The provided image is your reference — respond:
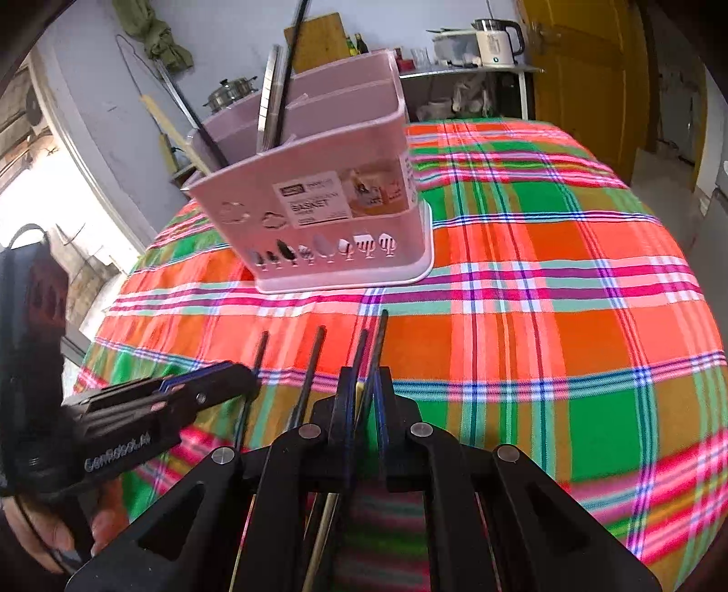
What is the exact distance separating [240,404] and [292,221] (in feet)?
0.399

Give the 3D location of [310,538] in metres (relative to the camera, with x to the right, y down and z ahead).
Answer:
(-0.026, 0.115, 0.102)

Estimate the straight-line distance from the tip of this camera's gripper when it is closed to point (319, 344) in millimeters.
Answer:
54

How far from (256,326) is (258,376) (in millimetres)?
43

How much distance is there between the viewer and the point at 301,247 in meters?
0.182

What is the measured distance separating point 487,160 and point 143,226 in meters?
1.438

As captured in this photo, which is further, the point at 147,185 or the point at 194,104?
the point at 194,104

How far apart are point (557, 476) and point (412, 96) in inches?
63.25

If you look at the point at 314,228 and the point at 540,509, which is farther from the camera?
the point at 314,228

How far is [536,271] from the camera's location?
15.6cm

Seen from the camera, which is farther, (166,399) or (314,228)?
(314,228)

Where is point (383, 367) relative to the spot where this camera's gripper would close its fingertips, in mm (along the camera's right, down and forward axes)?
(8, -10, -11)

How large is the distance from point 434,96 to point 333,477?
5.407ft

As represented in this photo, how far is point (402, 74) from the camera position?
0.885 meters

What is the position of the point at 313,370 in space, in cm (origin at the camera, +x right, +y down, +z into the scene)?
(-2.9, 3.9, 16.4)

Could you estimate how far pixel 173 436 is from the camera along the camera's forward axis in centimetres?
8.7

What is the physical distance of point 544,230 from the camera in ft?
0.567

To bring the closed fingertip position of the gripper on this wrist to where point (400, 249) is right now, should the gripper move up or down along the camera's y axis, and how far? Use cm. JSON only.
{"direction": "up", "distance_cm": 7.2}

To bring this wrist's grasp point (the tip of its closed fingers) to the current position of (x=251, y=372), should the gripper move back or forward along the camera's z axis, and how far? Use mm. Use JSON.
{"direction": "forward", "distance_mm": 32}

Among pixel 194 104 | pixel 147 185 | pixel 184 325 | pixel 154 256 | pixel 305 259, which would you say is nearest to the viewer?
pixel 305 259

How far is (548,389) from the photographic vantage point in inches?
4.49

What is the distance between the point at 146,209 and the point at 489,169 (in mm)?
1430

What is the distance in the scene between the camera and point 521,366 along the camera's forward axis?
0.416 feet

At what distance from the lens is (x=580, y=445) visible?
0.090 metres

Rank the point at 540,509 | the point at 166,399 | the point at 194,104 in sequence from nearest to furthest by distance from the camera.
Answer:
the point at 540,509 < the point at 166,399 < the point at 194,104

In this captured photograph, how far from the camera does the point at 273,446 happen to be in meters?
0.070

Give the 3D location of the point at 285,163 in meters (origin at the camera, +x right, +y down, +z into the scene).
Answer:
(-0.039, -0.073, 0.127)
